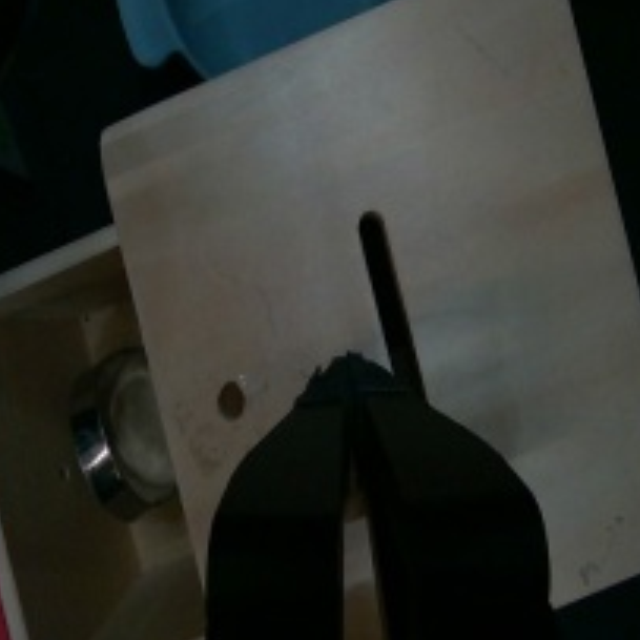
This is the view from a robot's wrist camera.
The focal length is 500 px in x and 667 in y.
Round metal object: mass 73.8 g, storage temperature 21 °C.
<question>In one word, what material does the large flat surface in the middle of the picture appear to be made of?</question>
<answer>Wood</answer>
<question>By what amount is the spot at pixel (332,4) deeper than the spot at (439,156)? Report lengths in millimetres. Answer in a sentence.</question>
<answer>Compared with the spot at (439,156), the spot at pixel (332,4) is farther from the lens by 112 millimeters.</answer>
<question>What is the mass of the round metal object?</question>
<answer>The round metal object has a mass of 73.8 g.</answer>
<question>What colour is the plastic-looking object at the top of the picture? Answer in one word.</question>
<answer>Blue</answer>
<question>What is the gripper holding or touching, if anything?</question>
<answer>Nothing clearly visible</answer>
